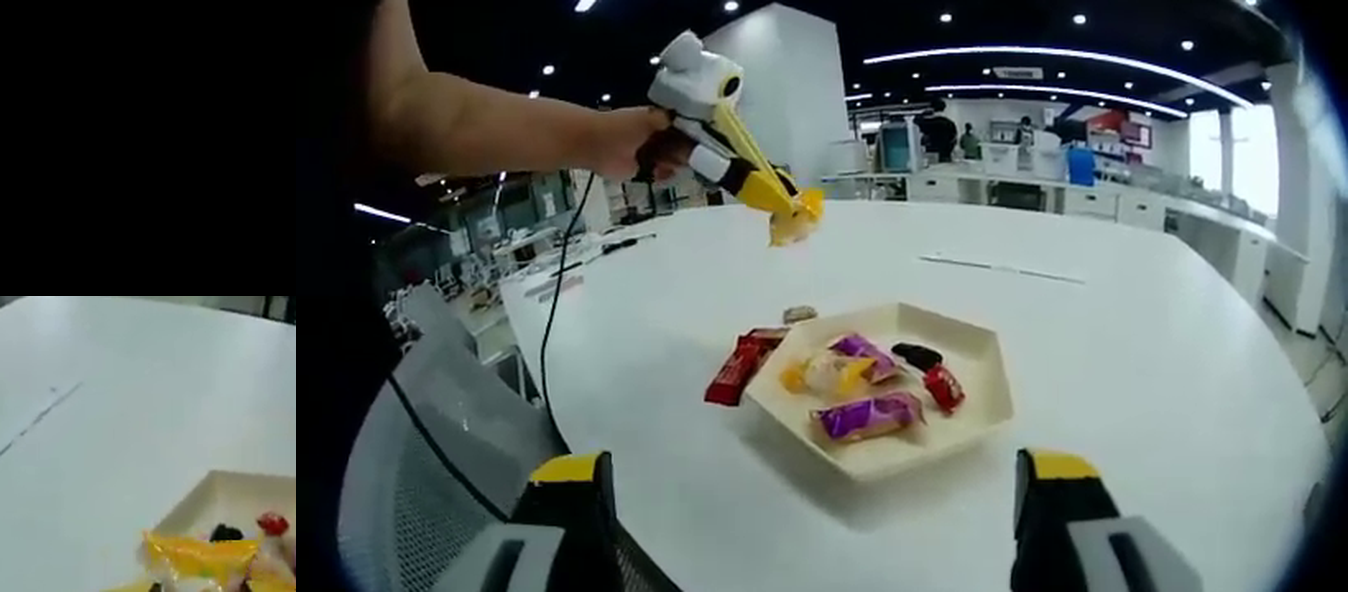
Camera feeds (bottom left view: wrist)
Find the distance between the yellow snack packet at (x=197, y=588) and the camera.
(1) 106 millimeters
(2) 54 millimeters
(1)
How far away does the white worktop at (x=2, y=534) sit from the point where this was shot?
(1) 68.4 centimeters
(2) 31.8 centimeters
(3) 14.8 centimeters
(2)
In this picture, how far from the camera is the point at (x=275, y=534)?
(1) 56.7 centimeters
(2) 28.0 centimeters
(2)
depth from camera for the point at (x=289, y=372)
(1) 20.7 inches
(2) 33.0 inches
(1)
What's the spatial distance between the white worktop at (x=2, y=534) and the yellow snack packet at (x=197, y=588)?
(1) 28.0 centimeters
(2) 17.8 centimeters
(1)
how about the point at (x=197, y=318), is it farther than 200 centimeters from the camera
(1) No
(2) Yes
(1)
